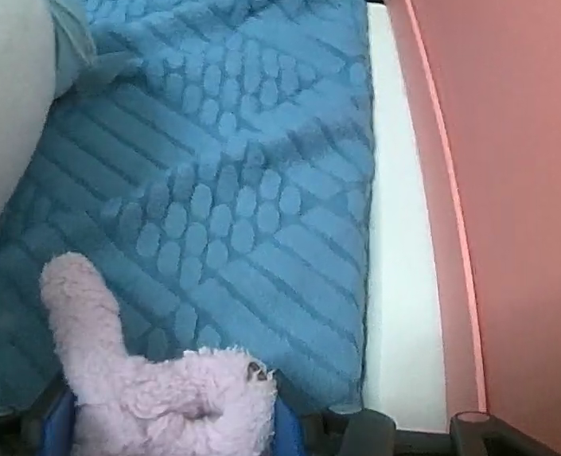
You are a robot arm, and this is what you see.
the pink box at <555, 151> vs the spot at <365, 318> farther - The spot at <365, 318>.
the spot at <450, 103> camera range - 0.198 m.
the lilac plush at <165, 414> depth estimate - 0.114 m.
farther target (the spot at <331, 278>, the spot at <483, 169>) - The spot at <331, 278>.
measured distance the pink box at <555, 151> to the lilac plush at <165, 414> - 0.103 m.
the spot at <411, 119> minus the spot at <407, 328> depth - 0.050 m.
